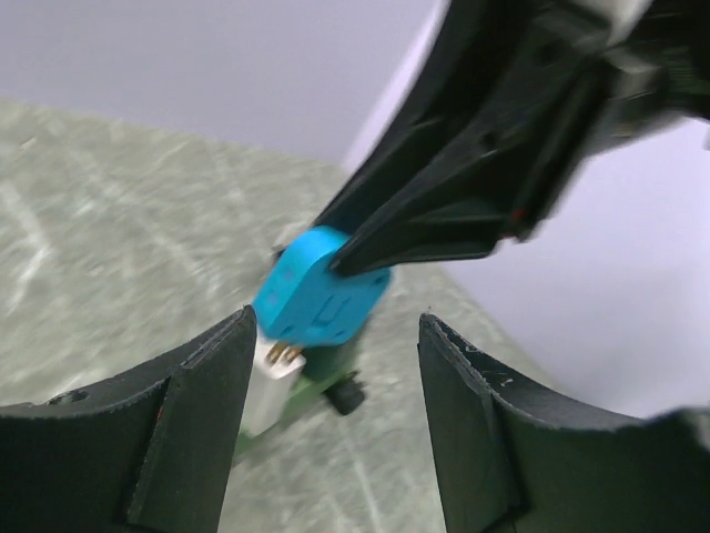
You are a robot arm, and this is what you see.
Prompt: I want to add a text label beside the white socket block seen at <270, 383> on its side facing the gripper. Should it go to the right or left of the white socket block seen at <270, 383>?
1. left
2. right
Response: 2

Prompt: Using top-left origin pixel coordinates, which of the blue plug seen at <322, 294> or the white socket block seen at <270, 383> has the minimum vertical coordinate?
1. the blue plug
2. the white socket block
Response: 1

